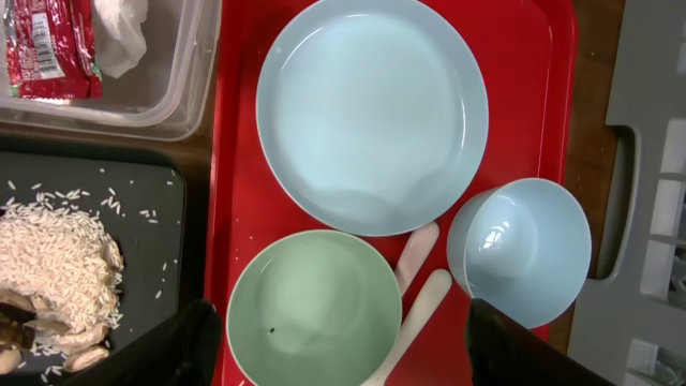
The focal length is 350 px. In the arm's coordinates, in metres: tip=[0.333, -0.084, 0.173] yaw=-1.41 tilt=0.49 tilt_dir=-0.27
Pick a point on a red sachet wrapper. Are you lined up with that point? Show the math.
Red sachet wrapper: at (54, 71)
Spot straight below the gripper: (290, 232)
Error right in the image: about -0.137 m
Error up in the image: about 0.099 m
Image right, in the arm's axes = (cos(yaw), sin(yaw)) = (cos(-1.41), sin(-1.41)) = (0.160, -0.987)
Image up, in the arm's axes = (-sin(yaw), cos(yaw)) = (0.987, 0.160)
Move = error right * image right + error up * image up = -0.137 * (0.160, -0.987) + 0.099 * (0.987, 0.160) = (0.076, 0.151) m
Goal = tip + move = (0.333, -0.084) + (0.076, 0.151) = (0.409, 0.067) m
Length of the move = sqrt(0.076^2 + 0.151^2) = 0.169 m
Lined up (within 0.02 m)? 0.169 >= 0.02, so no
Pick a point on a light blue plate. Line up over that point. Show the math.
Light blue plate: at (372, 102)
Spot straight below the gripper: (290, 232)
Error right in the image: about 0.064 m
Error up in the image: about 0.105 m
Image right, in the arm's axes = (cos(yaw), sin(yaw)) = (cos(-1.41), sin(-1.41)) = (0.160, -0.987)
Image up, in the arm's axes = (-sin(yaw), cos(yaw)) = (0.987, 0.160)
Move = error right * image right + error up * image up = 0.064 * (0.160, -0.987) + 0.105 * (0.987, 0.160) = (0.114, -0.046) m
Goal = tip + move = (0.333, -0.084) + (0.114, -0.046) = (0.447, -0.130) m
Length of the move = sqrt(0.114^2 + (-0.046)^2) = 0.123 m
Lined up to begin with (within 0.02 m)? 0.123 >= 0.02, so no
